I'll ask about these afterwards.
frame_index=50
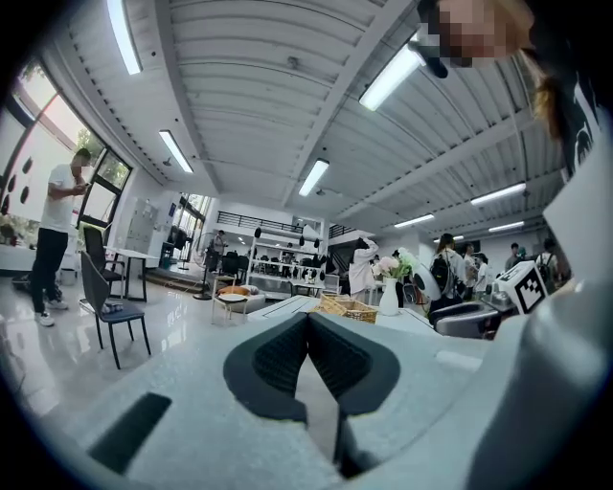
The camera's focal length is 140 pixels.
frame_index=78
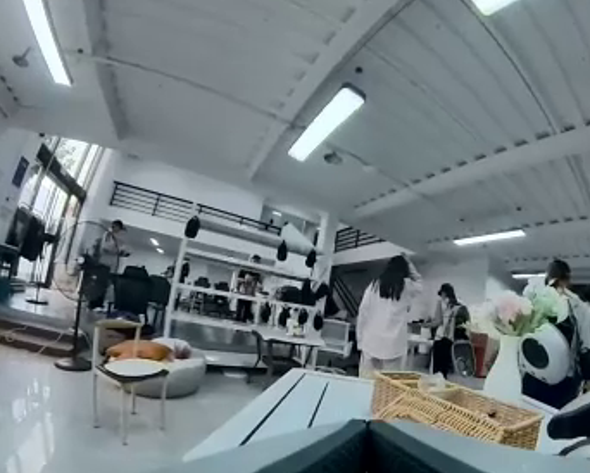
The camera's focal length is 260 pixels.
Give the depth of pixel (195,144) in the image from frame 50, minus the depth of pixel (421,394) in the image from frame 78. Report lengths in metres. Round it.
1.6 m
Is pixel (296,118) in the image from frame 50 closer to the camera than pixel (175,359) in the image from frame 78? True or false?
True
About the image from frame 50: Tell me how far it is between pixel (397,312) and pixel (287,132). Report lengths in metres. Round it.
2.5 m
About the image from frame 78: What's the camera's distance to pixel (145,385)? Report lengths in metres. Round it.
2.1 m
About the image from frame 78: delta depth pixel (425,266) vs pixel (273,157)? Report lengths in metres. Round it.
1.2 m
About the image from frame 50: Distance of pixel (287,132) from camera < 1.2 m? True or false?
False
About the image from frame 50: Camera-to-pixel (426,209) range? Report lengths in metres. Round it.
3.3 m
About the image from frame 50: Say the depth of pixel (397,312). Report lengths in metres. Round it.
0.7 m
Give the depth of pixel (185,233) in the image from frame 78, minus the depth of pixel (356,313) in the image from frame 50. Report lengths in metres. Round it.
2.7 m
